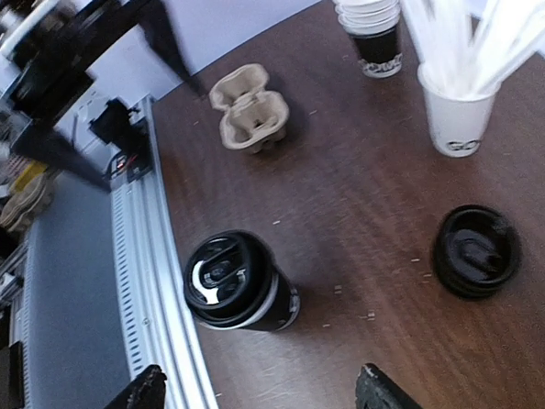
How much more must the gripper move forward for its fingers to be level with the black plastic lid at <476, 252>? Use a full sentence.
Moving straight along its axis, the tool tip reaches the level of the black plastic lid at <476, 252> after 15.2 centimetres.
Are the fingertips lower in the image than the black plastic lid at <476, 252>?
Yes.
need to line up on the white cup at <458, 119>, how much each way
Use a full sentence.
The end effector points straight at the white cup at <458, 119> after shifting 21.2 centimetres to the right and 7.4 centimetres up.
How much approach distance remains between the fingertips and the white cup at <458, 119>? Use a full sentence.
The forward distance from the fingertips along the tool axis to the white cup at <458, 119> is 22.8 centimetres.
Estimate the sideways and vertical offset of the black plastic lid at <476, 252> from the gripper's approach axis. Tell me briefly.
Shift 21.1 centimetres to the right and 4.3 centimetres down.
